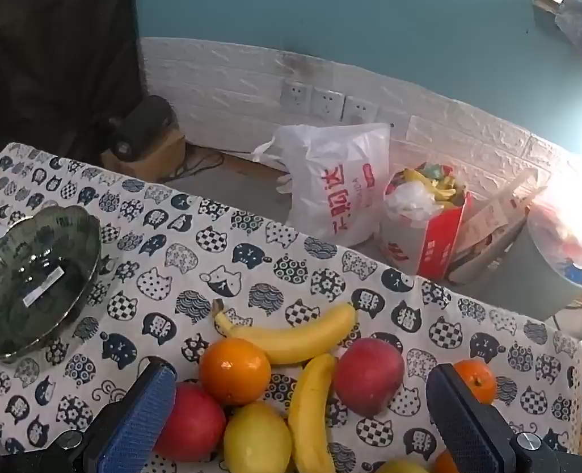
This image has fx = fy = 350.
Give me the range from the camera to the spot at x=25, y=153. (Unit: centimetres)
about 57.3 centimetres
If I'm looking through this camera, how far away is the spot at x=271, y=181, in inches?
about 42.9 inches
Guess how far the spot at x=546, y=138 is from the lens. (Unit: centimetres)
about 64.1 centimetres
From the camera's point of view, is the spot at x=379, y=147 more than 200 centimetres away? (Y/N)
N
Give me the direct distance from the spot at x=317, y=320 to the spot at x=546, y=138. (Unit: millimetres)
about 718 millimetres
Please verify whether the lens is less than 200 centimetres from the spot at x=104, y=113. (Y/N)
Y
